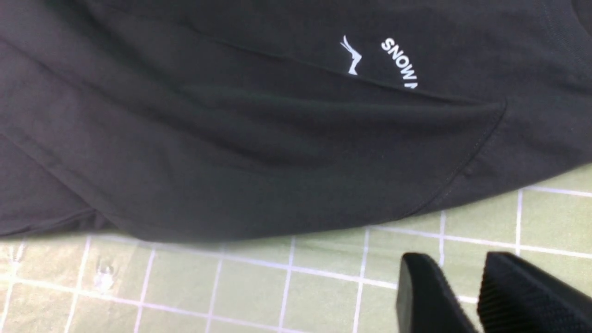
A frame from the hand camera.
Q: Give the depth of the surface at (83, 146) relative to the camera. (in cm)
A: Approx. 30.8 centimetres
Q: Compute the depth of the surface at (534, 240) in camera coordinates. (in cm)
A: Approx. 27.6 centimetres
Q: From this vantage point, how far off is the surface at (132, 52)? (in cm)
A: Approx. 32.0 centimetres
